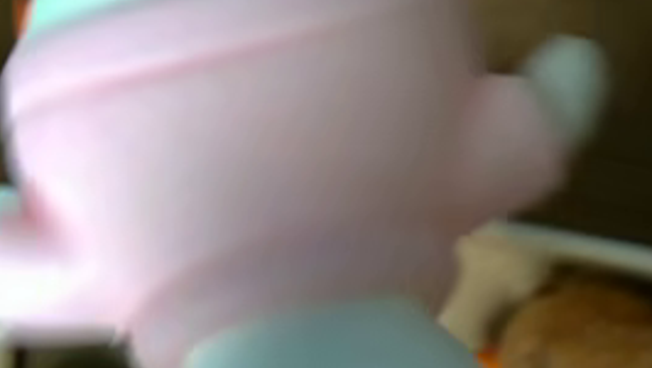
- What's the spatial distance between the surface at <525, 283> and the surface at <6, 172>? Round it.
- 0.22m.
- The surface at <562, 13> is how far from the camera? Round it.
- 0.29m.
- Which is more close to camera, the surface at <6, 172> or the surface at <640, 298>?
- The surface at <640, 298>.
- How far does the surface at <628, 366> lie from the point of view of this shot? Round it.
- 0.20m.
- distance from camera to the surface at <643, 288>? Round it.
- 0.22m.
- Tell me the distance between the surface at <511, 337> and the surface at <643, 288>. Round it.
- 0.04m.
- Of the surface at <511, 337> and the surface at <525, 283>, which sits deeper in the scene?
- The surface at <525, 283>.
- distance from the surface at <628, 366> to the surface at <562, 13>? Round it.
- 0.14m.
